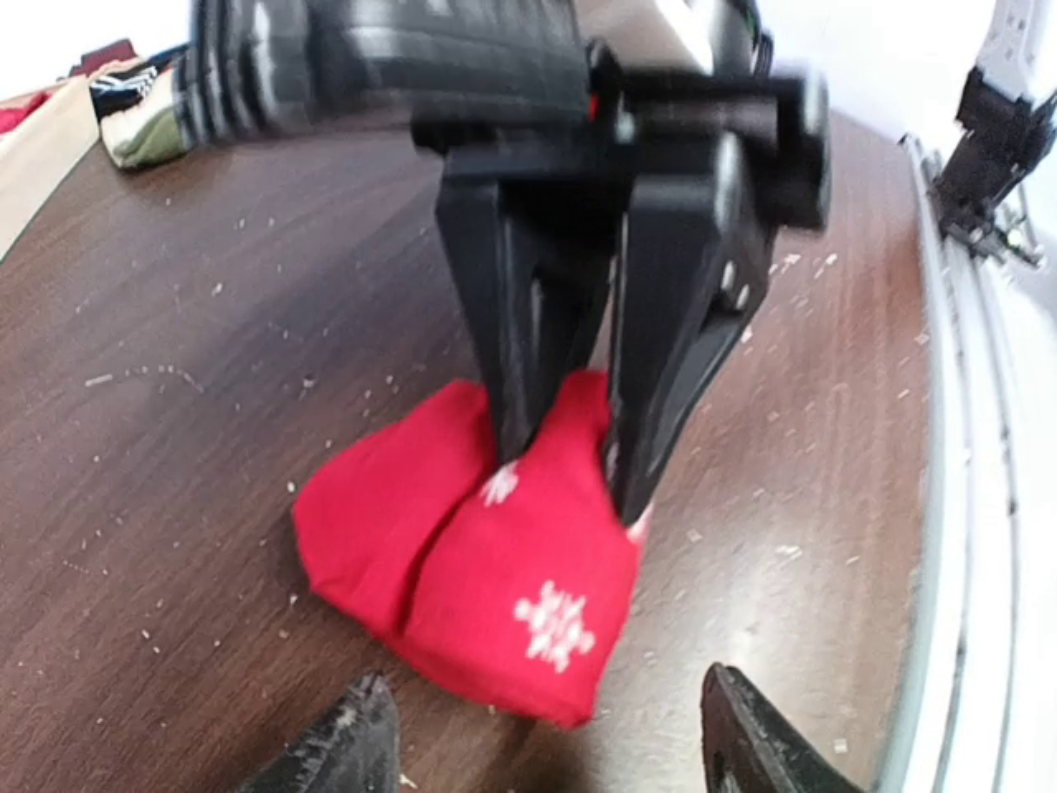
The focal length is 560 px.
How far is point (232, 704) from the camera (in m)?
0.110
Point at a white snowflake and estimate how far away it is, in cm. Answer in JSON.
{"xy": [559, 631], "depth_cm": 10.3}
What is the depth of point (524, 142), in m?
0.113
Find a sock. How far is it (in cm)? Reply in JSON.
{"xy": [526, 582], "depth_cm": 10.7}
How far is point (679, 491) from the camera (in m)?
0.170
